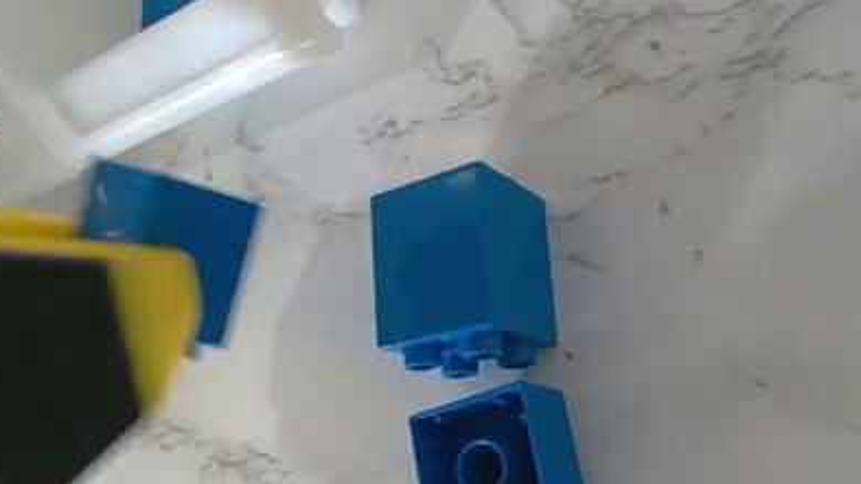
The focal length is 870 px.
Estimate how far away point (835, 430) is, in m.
0.170
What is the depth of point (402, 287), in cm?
20.0
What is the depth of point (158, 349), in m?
0.177
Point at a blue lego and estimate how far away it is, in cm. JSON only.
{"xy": [463, 290], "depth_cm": 19.0}
